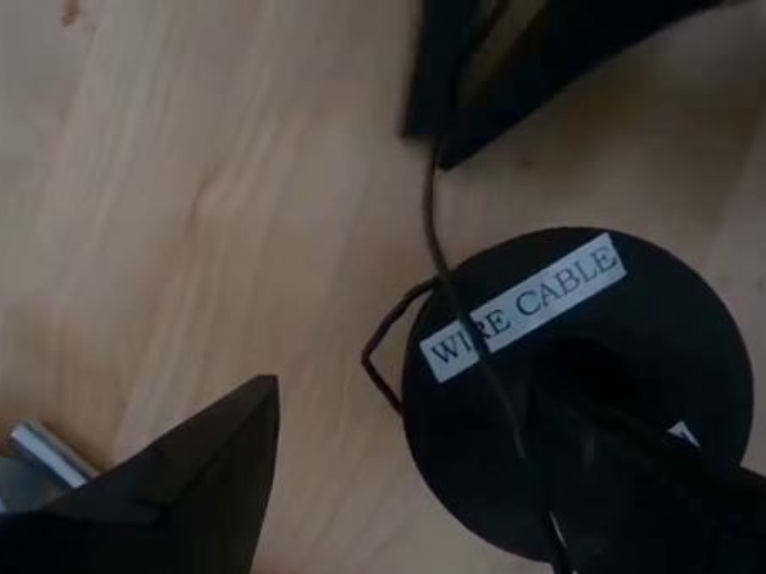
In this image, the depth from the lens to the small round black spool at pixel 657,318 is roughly 10.2 cm.
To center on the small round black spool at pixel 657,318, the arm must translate right.
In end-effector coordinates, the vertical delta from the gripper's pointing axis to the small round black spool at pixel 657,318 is 1.8 cm up.
